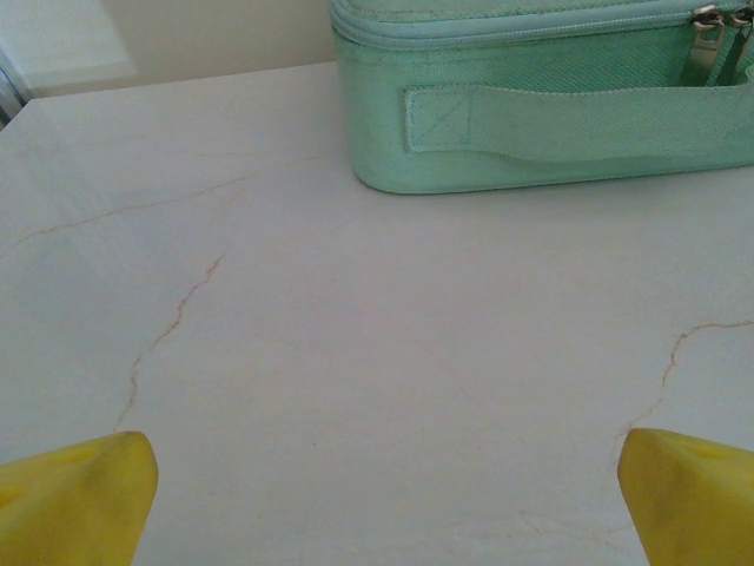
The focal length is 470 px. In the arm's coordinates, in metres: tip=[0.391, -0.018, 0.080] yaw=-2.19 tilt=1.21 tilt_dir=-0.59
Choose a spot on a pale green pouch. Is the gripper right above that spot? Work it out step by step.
Pale green pouch: pixel (475, 94)
Where the gripper would land: (402, 545)
Gap right in the image ≈ 0.042 m
Gap up in the image ≈ 0.168 m
Image right, in the arm's axes = (cos(yaw), sin(yaw)) = (cos(-2.19), sin(-2.19)) = (-0.580, -0.814)
Image up, in the arm's axes = (-sin(yaw), cos(yaw)) = (0.814, -0.580)
Move = gap right × image right + gap up × image up = 0.042 × (-0.580, -0.814) + 0.168 × (0.814, -0.580) = (0.112, -0.132) m
Goal = tip + move = (0.391, -0.018) + (0.112, -0.132) = (0.503, -0.150) m
Length of the move = √(0.112² + (-0.132)²) = 0.173 m
Lined up (within 0.02 m)? 0.173 ≥ 0.02, so no
